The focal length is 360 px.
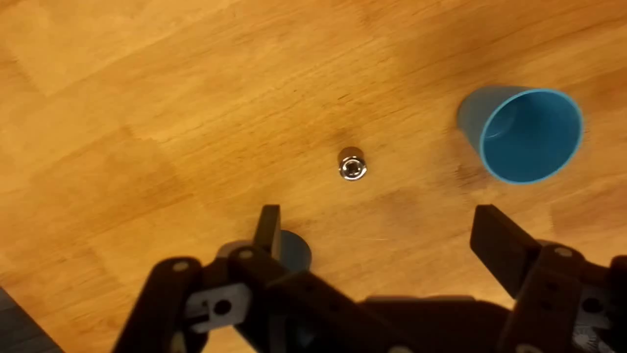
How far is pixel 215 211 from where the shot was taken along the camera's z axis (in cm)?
40.9

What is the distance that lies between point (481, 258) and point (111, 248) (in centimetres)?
42.8

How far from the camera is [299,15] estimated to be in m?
0.33

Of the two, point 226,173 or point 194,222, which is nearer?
point 226,173

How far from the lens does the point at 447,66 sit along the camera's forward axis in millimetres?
336

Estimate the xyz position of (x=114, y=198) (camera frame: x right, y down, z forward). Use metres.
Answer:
(-0.226, 0.023, 0.408)

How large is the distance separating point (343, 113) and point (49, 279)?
0.43 meters

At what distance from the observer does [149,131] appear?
0.38 meters

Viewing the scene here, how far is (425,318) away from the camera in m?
0.09

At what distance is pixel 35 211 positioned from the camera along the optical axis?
0.42 meters

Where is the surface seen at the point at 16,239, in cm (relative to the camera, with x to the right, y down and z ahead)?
(-36.1, 7.4, 43.7)

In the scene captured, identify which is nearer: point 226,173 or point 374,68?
point 374,68

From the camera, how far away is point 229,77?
0.35 m

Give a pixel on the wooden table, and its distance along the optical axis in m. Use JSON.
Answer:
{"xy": [196, 73], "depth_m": 0.350}

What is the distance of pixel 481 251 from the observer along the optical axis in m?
0.15

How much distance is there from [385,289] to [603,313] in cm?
33.7

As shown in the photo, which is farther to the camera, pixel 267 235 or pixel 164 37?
pixel 164 37

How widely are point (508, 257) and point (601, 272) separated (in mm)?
27
